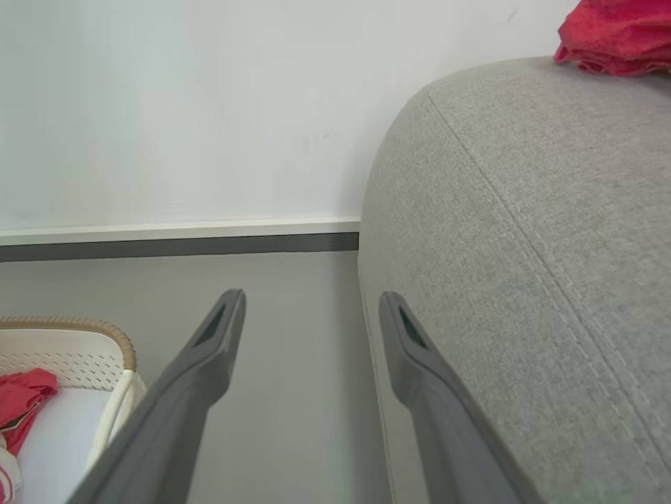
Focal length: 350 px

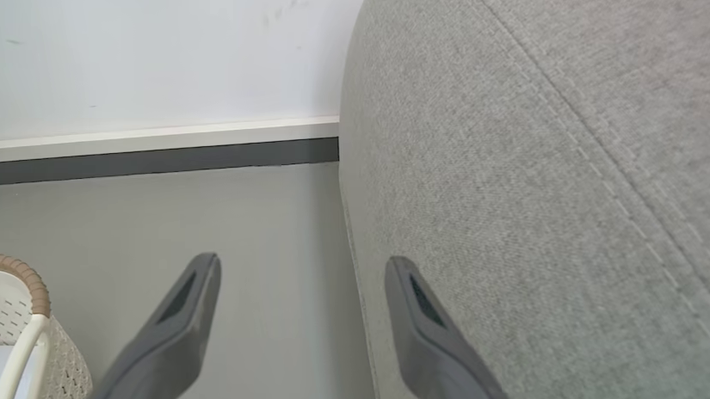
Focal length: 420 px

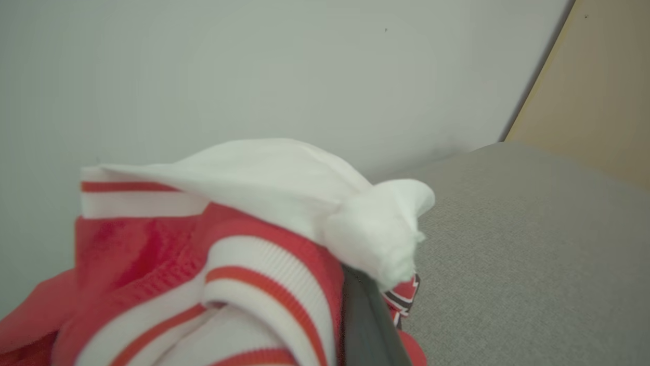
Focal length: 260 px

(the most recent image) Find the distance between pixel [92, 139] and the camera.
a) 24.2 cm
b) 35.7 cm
a) 24.2 cm
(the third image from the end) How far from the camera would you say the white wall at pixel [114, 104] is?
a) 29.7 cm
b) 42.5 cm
b) 42.5 cm
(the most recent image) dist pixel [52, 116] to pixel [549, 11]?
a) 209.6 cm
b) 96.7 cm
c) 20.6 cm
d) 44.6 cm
b) 96.7 cm
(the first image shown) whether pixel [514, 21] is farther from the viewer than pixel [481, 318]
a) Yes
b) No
a) Yes
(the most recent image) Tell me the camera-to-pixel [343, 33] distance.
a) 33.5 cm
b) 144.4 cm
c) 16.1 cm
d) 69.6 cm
a) 33.5 cm
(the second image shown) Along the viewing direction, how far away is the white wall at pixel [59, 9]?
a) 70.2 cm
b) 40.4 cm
b) 40.4 cm
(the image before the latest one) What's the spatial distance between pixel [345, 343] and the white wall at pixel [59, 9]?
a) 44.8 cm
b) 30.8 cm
a) 44.8 cm
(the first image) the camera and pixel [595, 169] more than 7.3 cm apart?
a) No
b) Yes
b) Yes
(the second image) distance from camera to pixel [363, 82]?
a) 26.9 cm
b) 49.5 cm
a) 26.9 cm
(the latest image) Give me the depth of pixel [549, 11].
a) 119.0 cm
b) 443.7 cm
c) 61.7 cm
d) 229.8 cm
c) 61.7 cm
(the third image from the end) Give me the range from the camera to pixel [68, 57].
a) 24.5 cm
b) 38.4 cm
b) 38.4 cm
